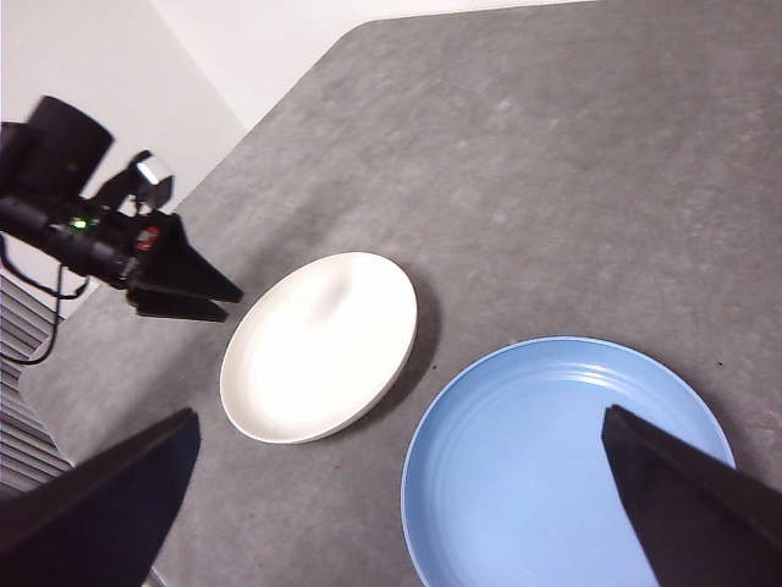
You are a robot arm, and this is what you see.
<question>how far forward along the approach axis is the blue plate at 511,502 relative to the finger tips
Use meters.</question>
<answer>Around 0.18 meters to go.</answer>
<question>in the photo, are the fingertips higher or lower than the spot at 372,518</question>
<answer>In the photo, the fingertips appear higher than the spot at 372,518.</answer>
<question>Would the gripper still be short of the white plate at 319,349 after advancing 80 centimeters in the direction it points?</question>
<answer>no</answer>
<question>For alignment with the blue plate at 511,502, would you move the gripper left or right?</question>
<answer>I'm going with right.</answer>
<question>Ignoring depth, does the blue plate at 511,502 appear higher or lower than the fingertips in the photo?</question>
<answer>The blue plate at 511,502 is lower in the photo.</answer>
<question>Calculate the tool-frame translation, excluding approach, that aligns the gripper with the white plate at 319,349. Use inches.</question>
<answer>Shift 3 inches to the left and 6 inches down.</answer>
